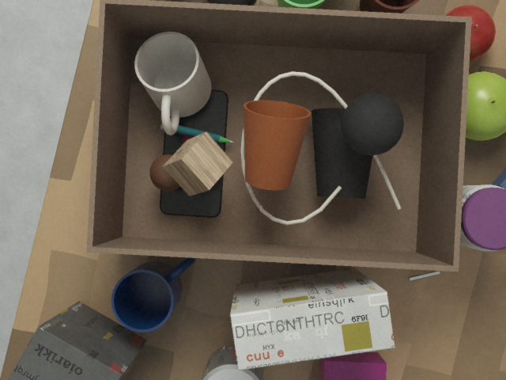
How far away does the mug at (x=149, y=294) sit from the point where this was shot, in centimetres?
89.5 centimetres
What's the depth to the block at (x=198, y=164), in centimetres?
78.0 centimetres
From the block at (x=198, y=164), how far is the point at (x=406, y=181), in centimetres?
27.9 centimetres
Could you estimate how far the cup at (x=337, y=157) is from the camera, in centimetres?
82.3 centimetres
